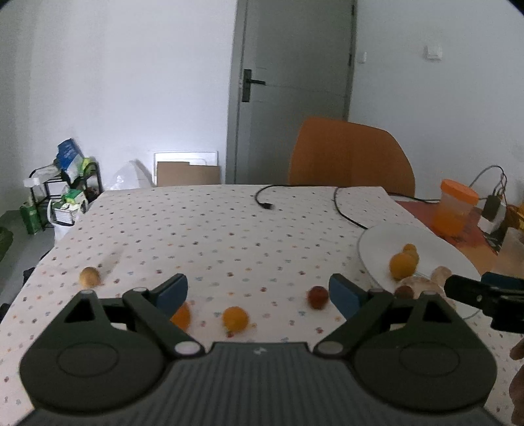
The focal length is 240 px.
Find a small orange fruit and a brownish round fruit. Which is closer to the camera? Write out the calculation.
Small orange fruit: pixel (402, 265), depth ≈ 27.2 cm
Brownish round fruit: pixel (317, 296), depth ≈ 24.4 cm
Comparison: 24.4 < 27.2
Answer: brownish round fruit
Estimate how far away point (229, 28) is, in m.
1.246
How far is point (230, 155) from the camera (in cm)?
166.5
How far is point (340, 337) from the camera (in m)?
0.064
